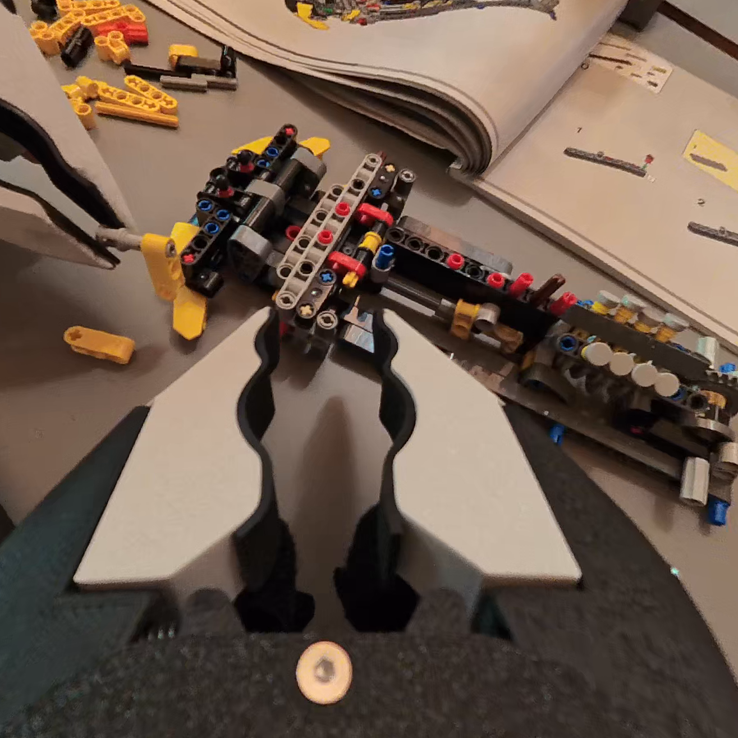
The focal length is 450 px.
### Depth estimate for the grey holed crossbeam at (330, 230), please. Measure in millimeters.
175 millimeters

### Which has the larger distance to the camera, the open instruction booklet at (406, 26) or the loose yellow connector at (100, 343)?
the open instruction booklet

### The short grey pin at (120, 237) is how far from the camera, in millimeters?
134 millimeters

### Work out how far the spot at pixel (160, 53) is from the camera's viewpoint. Measure in millimeters.
234 millimeters

### How far does the spot at pixel (265, 60) lie from the point of view of this shot, in millimeters?
238 millimeters

### How far is the spot at pixel (686, 535) located from the spot at pixel (160, 53), in millimeters?
333 millimeters

